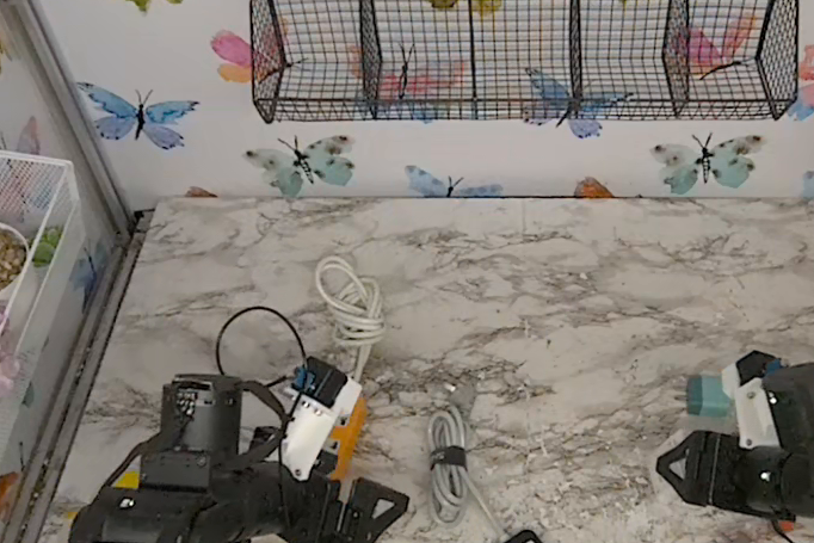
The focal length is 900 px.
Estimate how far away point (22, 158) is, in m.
0.770
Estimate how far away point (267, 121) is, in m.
0.956
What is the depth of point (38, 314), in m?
0.721
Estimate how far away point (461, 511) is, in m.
0.950
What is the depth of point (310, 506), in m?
0.710
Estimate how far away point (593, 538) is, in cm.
94.2
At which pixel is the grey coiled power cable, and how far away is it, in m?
(454, 487), 0.945 m
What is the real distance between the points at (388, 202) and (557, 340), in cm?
33.2
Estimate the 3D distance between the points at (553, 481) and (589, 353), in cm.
18.0
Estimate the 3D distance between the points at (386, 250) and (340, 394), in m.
0.489
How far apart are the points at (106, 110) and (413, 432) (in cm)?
56.8
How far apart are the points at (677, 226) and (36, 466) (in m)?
0.855
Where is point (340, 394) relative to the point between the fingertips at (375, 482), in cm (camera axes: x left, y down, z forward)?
1.7, -8.7, -7.7
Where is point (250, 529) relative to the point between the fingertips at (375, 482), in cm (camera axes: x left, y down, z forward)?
7.6, 1.0, -12.9
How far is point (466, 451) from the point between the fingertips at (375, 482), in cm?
18.7
